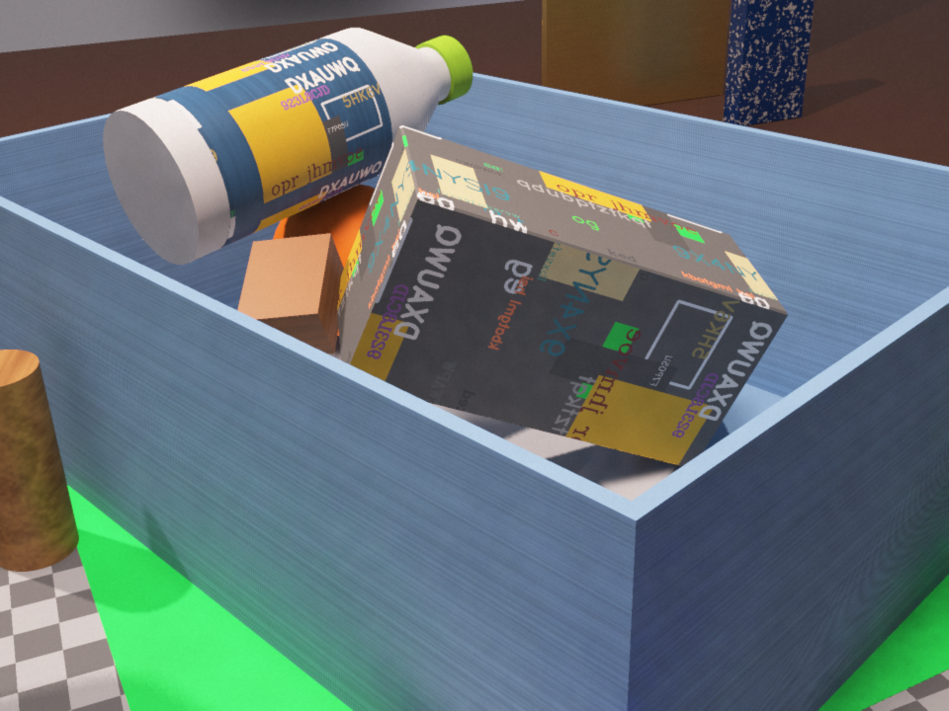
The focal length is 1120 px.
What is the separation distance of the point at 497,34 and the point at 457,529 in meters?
4.398

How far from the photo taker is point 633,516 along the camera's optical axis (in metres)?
0.223

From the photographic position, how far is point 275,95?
1.473 feet

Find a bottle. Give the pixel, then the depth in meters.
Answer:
(272, 136), 0.443 meters

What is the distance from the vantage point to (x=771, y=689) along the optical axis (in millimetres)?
304

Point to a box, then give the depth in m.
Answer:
(550, 303), 0.374 m

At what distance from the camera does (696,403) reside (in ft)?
1.335

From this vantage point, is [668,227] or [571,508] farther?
[668,227]

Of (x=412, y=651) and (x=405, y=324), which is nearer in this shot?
(x=412, y=651)

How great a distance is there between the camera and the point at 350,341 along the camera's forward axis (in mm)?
383

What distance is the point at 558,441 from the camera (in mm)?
466

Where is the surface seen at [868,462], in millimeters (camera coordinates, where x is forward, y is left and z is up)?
(304, -107, -29)

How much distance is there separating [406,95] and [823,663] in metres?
0.289

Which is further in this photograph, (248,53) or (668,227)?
(248,53)

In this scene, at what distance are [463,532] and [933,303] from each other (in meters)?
0.149

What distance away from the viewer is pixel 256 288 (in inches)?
15.96

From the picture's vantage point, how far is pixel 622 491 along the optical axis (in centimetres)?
41.7

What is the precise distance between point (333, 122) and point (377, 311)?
0.421 ft

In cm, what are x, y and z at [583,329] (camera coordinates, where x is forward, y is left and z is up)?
(38.2, -3.7, 0.9)
